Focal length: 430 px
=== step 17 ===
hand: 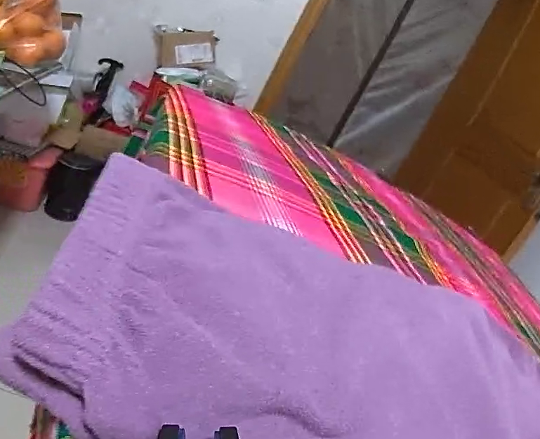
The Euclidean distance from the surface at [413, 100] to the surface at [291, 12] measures 0.83 meters.
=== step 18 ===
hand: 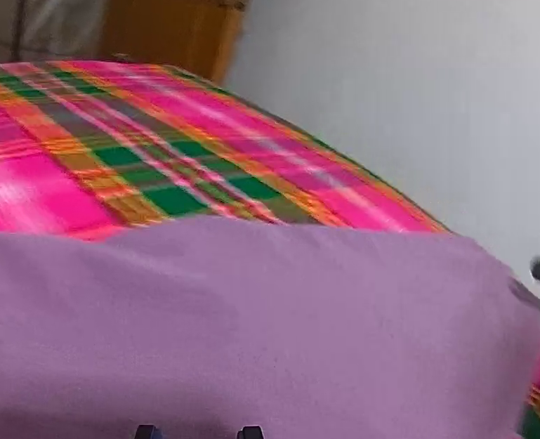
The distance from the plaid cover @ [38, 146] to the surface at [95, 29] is 1.85 meters.
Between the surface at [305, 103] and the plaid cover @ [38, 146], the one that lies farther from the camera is the surface at [305, 103].
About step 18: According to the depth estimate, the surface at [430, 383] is 0.20 meters from the camera.
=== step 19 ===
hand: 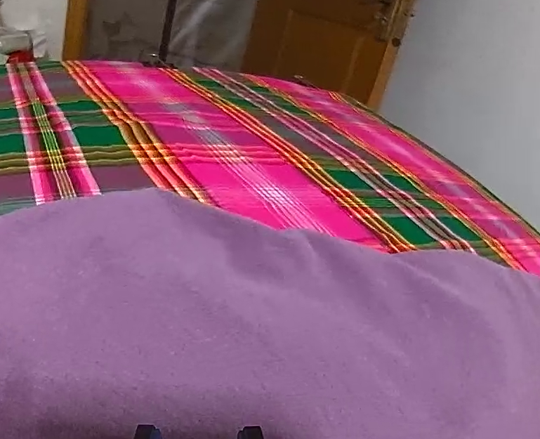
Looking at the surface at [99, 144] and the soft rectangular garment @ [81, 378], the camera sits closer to the soft rectangular garment @ [81, 378].
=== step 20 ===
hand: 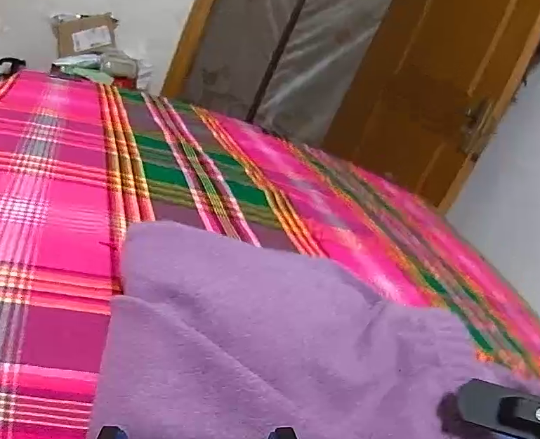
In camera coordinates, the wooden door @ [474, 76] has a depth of 1.22 meters.
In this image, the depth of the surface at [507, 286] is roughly 0.61 meters.
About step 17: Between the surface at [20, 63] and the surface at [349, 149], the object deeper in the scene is the surface at [349, 149].
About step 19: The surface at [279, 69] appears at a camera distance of 1.68 meters.
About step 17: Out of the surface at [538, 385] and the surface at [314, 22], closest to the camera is the surface at [538, 385].
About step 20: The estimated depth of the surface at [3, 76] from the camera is 1.38 meters.
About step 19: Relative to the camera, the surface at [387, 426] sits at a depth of 0.14 meters.
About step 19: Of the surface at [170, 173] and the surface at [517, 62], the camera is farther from the surface at [517, 62].
